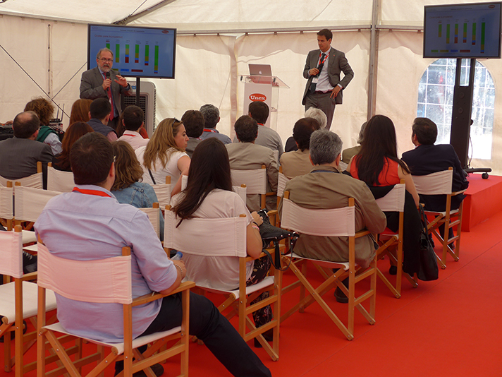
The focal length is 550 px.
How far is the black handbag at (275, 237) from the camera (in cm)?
271.1
